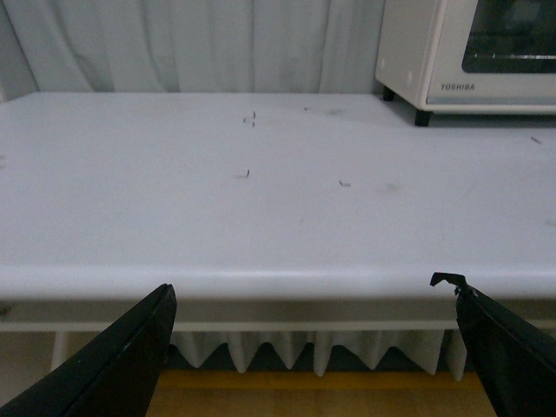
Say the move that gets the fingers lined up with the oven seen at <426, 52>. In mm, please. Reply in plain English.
Correction is 175 millimetres to the right and 29 millimetres up.
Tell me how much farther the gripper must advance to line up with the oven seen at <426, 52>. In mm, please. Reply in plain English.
Around 389 millimetres to go.
